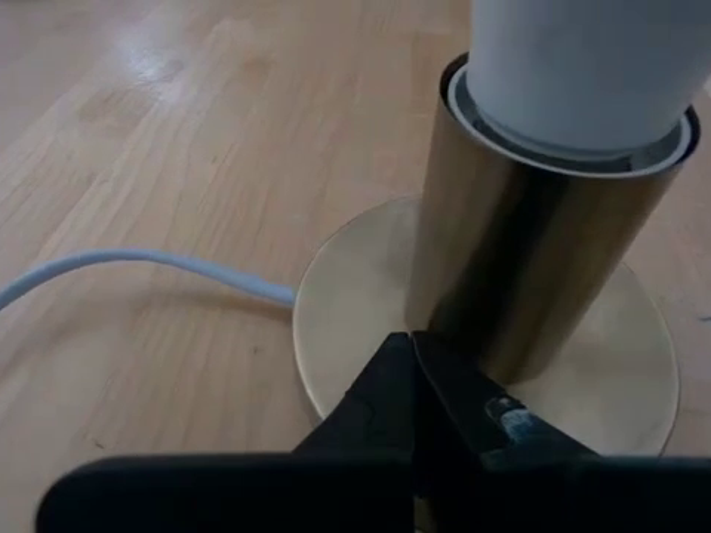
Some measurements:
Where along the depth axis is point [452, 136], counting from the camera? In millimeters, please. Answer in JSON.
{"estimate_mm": 82}
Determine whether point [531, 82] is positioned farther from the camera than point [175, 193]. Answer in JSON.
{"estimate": false}
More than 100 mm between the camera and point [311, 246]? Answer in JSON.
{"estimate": true}
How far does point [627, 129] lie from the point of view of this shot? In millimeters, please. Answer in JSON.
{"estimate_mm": 70}
